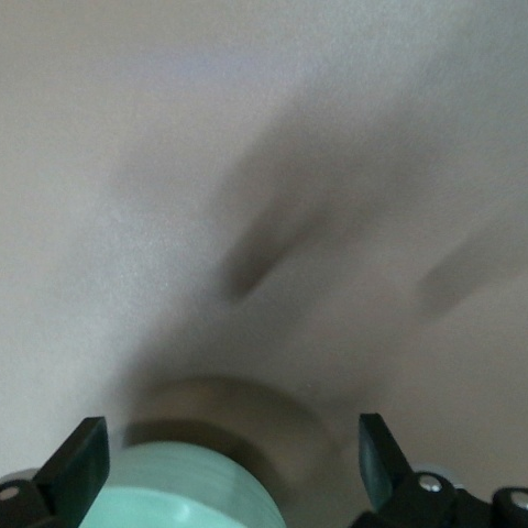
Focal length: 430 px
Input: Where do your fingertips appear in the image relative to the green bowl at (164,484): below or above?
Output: In the image, the fingertips are above the green bowl at (164,484).
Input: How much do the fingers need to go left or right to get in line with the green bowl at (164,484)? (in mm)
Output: 32 mm to the left, approximately.
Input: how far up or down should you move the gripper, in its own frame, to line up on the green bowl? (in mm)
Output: That's 36 mm down, gripper frame.
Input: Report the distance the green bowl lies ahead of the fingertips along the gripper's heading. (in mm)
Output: Approx. 14 mm.
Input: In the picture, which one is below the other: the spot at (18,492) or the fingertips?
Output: The spot at (18,492) appears below the fingertips in the picture.
